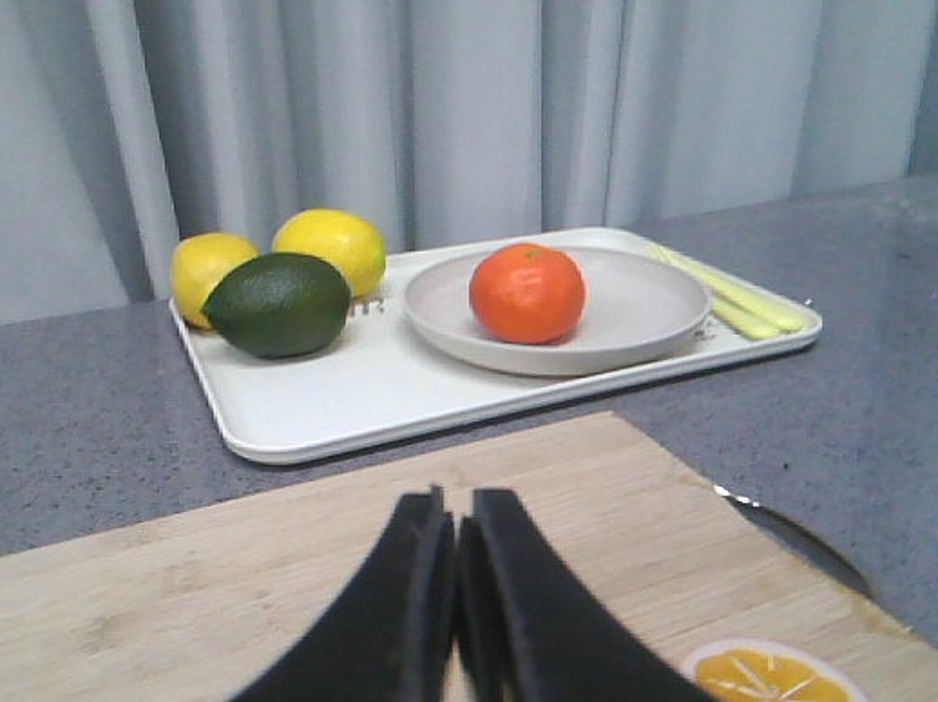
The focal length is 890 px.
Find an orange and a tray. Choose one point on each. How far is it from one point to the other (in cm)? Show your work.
Orange: at (529, 292), depth ≈ 52.3 cm
Tray: at (379, 386), depth ≈ 51.2 cm
Difference across the image ≈ 10.4 cm
Depth difference = 52.3 - 51.2 = 1.1 cm
Total distance = √(difference across the image² + depth difference²) = √(10.4² + 1.1²) = 10.5 cm
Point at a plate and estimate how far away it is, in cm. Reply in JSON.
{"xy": [645, 308], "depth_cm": 61.1}
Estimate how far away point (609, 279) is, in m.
0.646
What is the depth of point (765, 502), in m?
0.402
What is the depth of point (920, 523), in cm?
38.4
